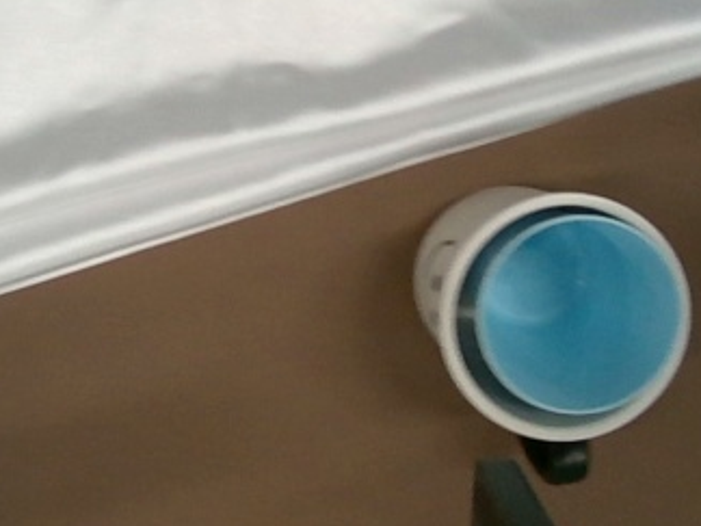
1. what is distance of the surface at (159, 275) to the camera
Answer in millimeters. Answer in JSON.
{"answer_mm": 394}
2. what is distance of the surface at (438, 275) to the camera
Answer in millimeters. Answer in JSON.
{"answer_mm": 352}
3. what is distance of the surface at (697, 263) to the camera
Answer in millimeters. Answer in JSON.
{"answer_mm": 413}
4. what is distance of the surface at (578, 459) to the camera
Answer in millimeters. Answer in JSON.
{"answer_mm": 344}
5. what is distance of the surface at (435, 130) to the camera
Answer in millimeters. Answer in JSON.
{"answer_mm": 388}
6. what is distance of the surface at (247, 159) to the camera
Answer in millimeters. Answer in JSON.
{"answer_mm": 380}
